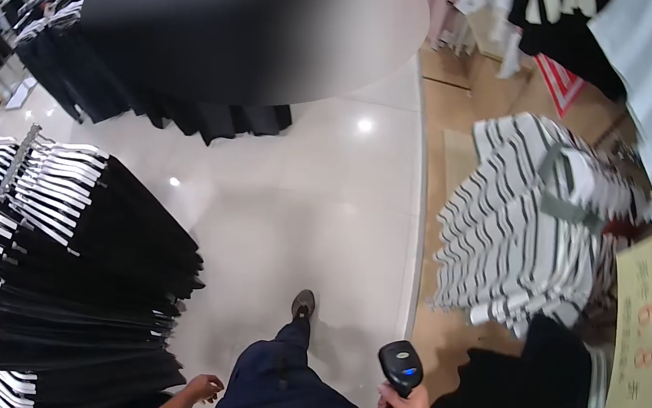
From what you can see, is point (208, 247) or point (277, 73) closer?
point (208, 247)

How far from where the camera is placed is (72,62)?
1.408m

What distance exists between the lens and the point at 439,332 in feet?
4.371

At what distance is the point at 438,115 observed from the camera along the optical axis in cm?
184.2

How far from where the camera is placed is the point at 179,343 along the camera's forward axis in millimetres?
1341

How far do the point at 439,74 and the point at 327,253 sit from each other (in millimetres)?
1594

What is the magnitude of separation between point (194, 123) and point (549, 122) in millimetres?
1955

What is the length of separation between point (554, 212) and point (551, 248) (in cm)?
7.5

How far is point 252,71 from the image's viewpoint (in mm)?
1689

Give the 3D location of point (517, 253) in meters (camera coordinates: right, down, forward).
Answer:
(0.483, 0.113, 0.630)

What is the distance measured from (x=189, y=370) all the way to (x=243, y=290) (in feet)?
1.792

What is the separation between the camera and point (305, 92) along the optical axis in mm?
1931

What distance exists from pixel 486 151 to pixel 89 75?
248.3 cm

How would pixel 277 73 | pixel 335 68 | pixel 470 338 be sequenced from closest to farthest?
pixel 470 338
pixel 277 73
pixel 335 68

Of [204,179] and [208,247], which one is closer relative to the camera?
[208,247]

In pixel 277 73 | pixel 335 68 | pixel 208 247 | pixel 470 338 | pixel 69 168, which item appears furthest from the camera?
pixel 335 68

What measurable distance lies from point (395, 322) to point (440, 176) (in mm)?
849

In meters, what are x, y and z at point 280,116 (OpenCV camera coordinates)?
(-0.291, -0.585, 1.920)

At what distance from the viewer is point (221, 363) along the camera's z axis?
131.5cm

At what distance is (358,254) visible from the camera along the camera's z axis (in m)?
1.687

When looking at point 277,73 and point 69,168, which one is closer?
point 69,168

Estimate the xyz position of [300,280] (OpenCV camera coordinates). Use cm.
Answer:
(-13.1, 40.6, 156.6)

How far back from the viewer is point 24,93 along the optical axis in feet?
8.454
